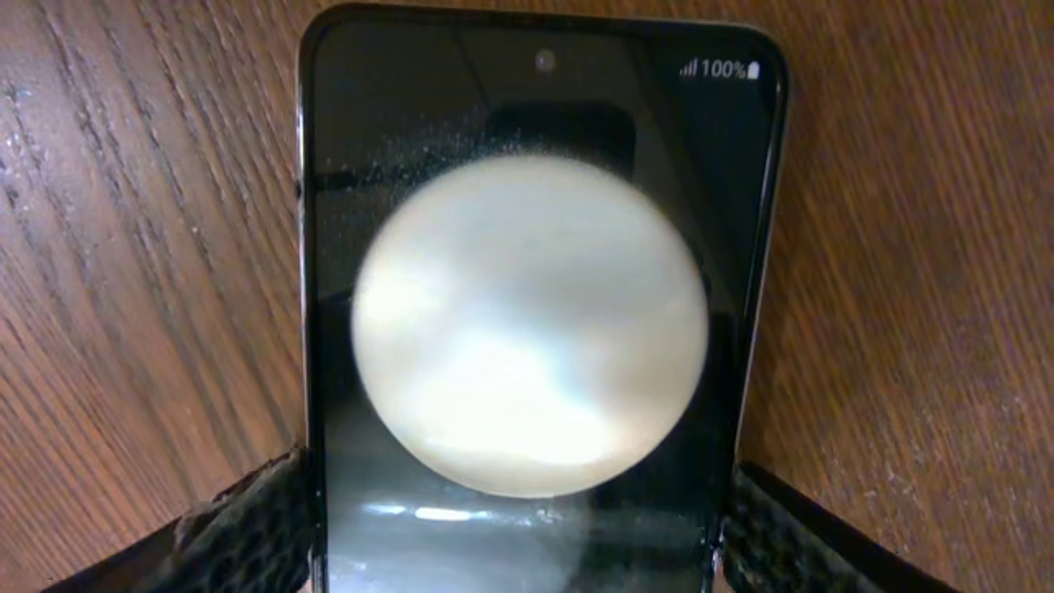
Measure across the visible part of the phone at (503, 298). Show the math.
True size ≈ 7.1 cm
Edges: (303, 297), (758, 301)
Size in pixels = √((758 - 303)² + (301 - 297)²) = 455 px
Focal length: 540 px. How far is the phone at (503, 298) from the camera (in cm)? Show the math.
Distance = focal length · true size / size in pixels = 540 · 7.1 / 455 = 8.4 cm
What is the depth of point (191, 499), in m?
0.100
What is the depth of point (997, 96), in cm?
8.5
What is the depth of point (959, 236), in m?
0.090
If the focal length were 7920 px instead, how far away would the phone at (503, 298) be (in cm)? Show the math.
Distance = focal length · true size / size in pixels = 7920 · 7.1 / 455 = 123.6 cm
